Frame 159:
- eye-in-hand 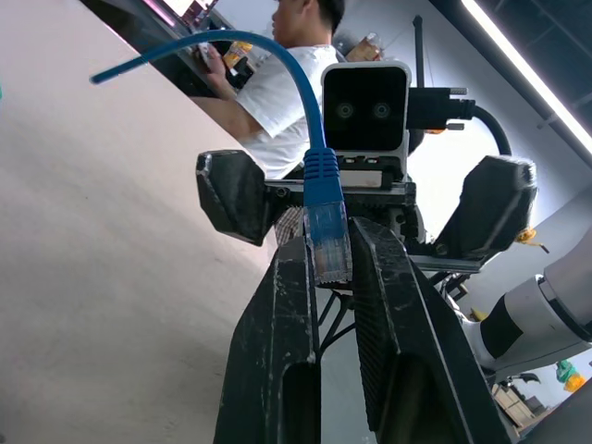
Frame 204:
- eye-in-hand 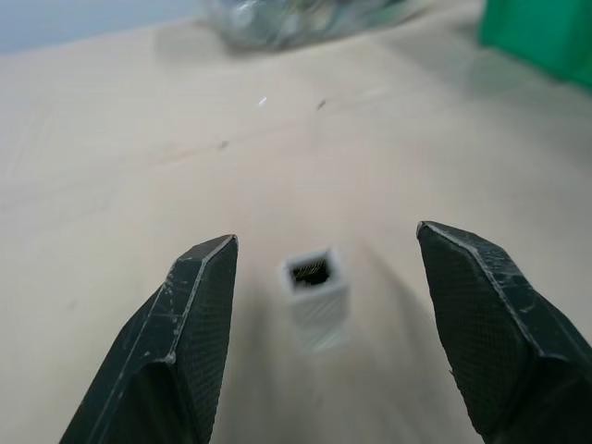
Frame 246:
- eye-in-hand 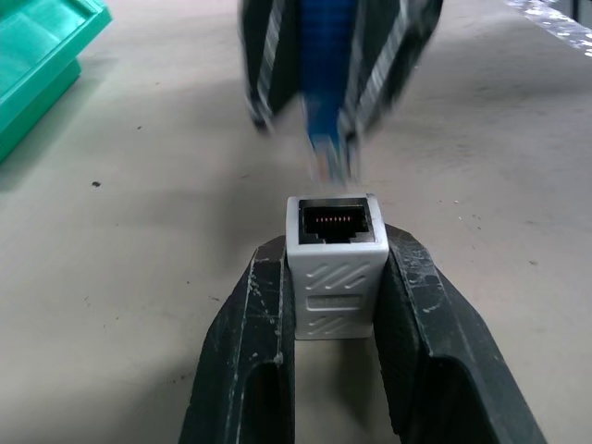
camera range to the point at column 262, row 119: 3 inches.
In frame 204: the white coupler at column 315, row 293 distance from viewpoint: 5 inches.
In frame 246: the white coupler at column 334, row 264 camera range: 3 inches.
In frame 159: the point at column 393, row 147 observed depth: 7 inches.
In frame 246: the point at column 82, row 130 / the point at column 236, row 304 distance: 6 inches.
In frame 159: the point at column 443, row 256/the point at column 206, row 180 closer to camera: The point at column 206, row 180.
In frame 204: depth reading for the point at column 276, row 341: 5 inches.
